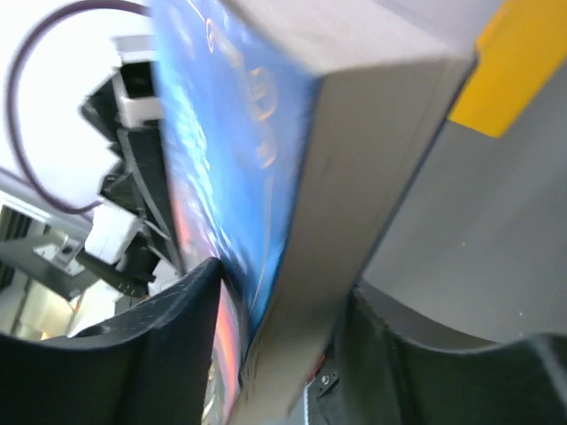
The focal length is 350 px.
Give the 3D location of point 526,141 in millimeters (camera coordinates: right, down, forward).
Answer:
(308, -94, 434)

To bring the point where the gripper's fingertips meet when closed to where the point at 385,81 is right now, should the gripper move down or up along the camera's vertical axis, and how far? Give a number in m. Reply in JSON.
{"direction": "up", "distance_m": 0.043}

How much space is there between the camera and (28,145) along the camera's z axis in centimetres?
82.4

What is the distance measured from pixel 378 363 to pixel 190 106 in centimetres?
11.5

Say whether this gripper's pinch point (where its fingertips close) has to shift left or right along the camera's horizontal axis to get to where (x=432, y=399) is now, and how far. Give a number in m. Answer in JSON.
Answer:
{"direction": "right", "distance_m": 0.027}

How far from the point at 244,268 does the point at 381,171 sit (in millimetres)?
57

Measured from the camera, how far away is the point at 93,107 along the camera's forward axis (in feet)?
1.024

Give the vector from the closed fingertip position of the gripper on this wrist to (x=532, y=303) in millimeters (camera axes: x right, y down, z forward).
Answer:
(242, 64, 179)

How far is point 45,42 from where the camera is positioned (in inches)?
27.75

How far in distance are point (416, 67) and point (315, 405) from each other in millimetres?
619

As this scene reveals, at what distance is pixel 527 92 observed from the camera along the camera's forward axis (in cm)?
47.3

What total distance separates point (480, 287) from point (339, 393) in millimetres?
273

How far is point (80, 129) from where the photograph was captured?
79.3 cm

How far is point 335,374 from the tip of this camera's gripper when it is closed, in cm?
48.4

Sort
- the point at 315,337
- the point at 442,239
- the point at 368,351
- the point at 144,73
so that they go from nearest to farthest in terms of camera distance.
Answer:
the point at 368,351, the point at 315,337, the point at 144,73, the point at 442,239

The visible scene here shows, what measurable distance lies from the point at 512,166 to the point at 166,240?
0.423 metres

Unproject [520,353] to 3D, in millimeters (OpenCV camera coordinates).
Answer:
(24, 14, 35)

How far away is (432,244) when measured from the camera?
0.508m

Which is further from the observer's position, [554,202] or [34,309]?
[34,309]

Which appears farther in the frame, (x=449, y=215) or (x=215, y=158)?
(x=449, y=215)

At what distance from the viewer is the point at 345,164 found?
7.0 cm

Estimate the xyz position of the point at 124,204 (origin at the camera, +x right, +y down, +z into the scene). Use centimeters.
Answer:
(-18.4, -1.2, 40.0)

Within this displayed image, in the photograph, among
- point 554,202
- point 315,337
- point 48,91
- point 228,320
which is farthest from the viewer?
point 48,91

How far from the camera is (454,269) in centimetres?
44.3

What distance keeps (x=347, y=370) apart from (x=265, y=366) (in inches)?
1.34

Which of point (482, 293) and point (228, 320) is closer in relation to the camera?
point (228, 320)

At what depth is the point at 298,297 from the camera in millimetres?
100
